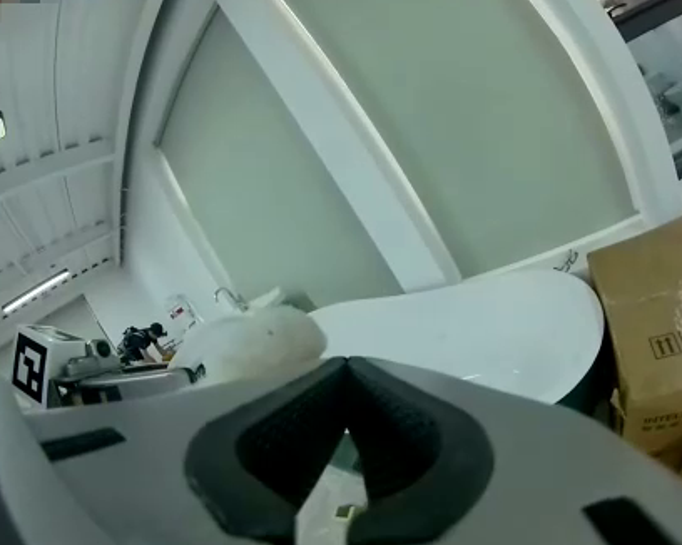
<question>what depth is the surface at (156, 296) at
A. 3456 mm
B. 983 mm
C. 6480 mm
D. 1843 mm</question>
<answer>A.</answer>
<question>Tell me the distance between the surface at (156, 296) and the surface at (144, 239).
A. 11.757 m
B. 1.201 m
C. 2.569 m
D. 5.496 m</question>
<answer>B.</answer>
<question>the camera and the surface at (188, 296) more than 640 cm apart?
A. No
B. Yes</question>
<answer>A.</answer>
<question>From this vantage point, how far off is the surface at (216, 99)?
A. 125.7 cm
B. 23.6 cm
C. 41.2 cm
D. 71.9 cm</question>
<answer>A.</answer>
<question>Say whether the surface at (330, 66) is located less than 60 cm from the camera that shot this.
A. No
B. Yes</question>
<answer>A.</answer>
